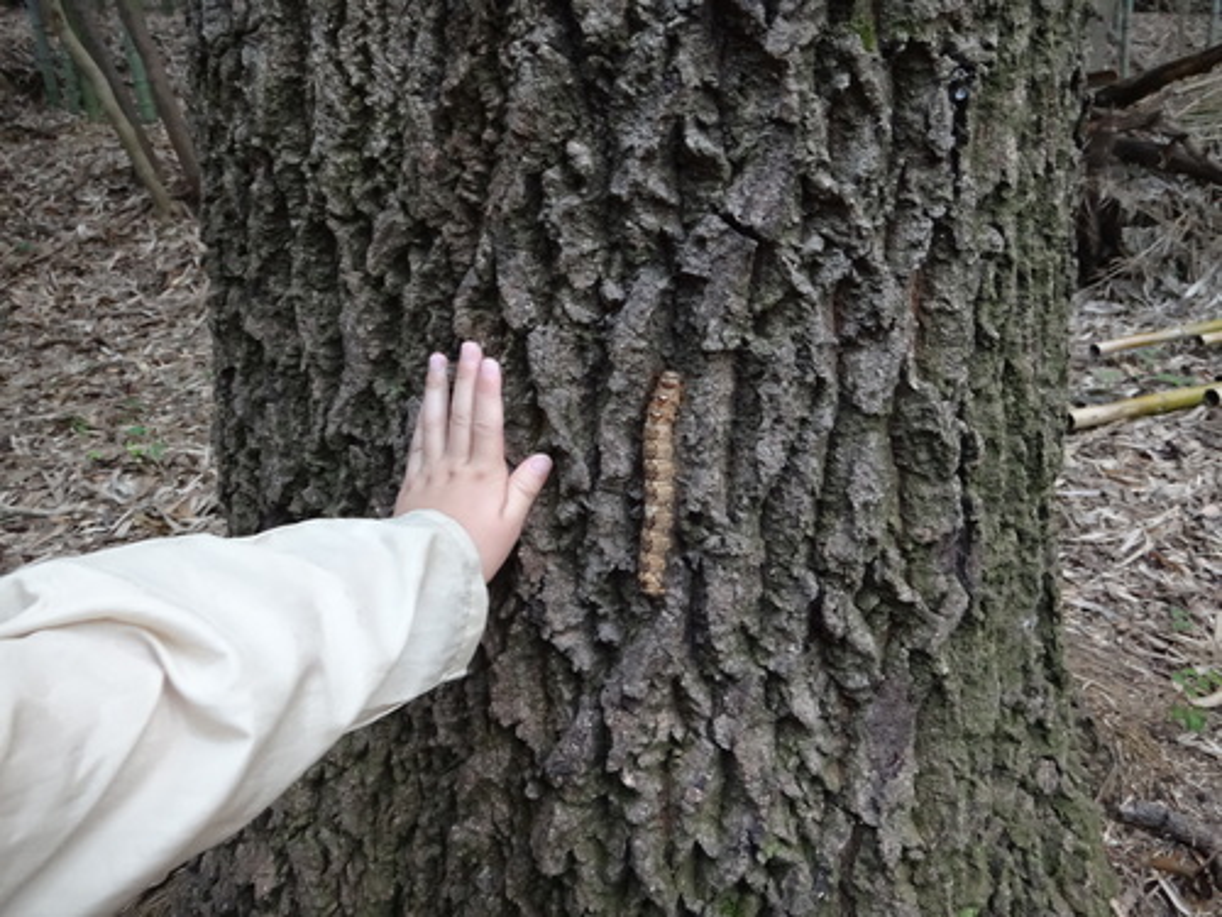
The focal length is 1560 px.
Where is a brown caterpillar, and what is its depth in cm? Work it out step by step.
Location: (658, 485)
Opposite edges: (653, 597), (668, 370)
Apparent span = √((668 - 653)² + (597 - 370)²) = 227 px
Physical span ≈ 10.8 cm
Depth = focal length · physical span / apparent span = 1560 · 10.8 / 227 = 74.2 cm
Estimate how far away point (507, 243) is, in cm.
73.1
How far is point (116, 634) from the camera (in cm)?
61.5
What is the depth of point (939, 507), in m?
0.77
